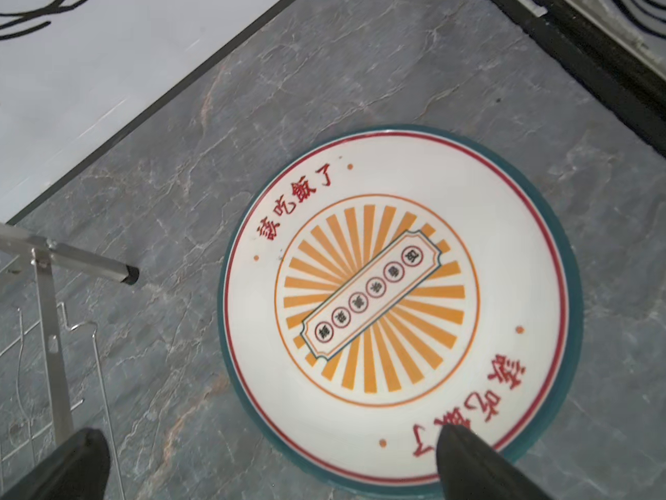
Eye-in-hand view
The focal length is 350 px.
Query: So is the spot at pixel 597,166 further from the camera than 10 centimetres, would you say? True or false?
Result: True.
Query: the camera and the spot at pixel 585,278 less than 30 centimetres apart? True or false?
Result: True.
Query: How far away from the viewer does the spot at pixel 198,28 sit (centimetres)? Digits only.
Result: 33.3
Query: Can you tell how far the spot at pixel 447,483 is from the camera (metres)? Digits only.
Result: 0.097
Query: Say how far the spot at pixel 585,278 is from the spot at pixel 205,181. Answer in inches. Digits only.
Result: 10.6
